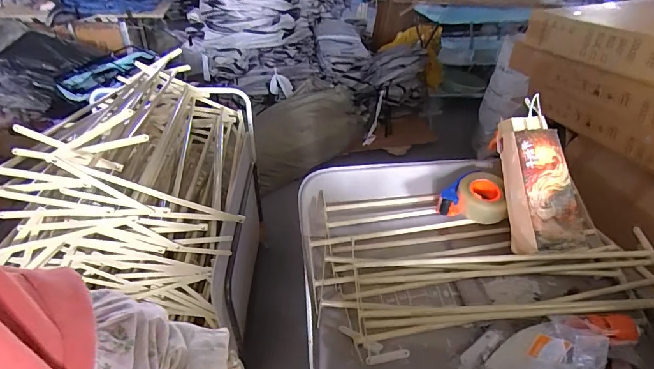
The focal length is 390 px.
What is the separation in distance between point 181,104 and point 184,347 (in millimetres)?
1476

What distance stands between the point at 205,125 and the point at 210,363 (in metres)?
1.486

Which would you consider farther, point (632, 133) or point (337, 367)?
point (632, 133)

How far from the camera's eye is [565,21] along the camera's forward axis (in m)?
1.210

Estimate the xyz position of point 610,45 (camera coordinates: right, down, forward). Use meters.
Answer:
(0.806, -0.396, 1.106)

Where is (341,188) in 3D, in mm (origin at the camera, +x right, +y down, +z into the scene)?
(41, 11, 1069)

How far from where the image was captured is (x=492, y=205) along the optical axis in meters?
0.971

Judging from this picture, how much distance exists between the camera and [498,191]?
1.021 meters

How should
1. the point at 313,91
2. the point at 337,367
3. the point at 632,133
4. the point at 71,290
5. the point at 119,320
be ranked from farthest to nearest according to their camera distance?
the point at 313,91 → the point at 632,133 → the point at 337,367 → the point at 119,320 → the point at 71,290

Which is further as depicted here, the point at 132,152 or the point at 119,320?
the point at 132,152

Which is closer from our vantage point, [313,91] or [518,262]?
[518,262]

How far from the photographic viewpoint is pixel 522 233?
0.940 m

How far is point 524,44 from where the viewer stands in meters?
1.406

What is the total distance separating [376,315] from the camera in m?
0.817

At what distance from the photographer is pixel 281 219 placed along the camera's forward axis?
2607 mm

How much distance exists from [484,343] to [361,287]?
0.927 feet

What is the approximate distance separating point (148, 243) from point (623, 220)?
4.873ft

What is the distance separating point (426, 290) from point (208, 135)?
121.1cm

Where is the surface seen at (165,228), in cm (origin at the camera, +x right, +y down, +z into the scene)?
(-43.0, 11.6, 103.4)

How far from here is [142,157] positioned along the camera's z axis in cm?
177.3

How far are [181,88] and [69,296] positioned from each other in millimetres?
1491

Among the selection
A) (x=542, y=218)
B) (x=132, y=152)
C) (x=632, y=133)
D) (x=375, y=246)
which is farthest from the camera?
(x=132, y=152)

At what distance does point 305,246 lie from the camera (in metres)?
1.025
